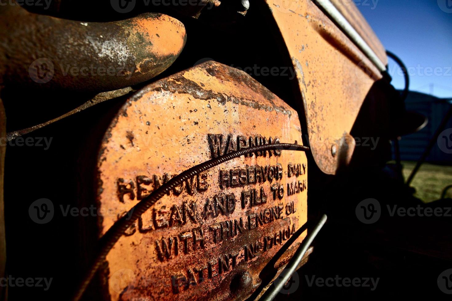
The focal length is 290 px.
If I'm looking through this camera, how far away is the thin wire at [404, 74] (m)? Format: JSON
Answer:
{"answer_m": 0.904}
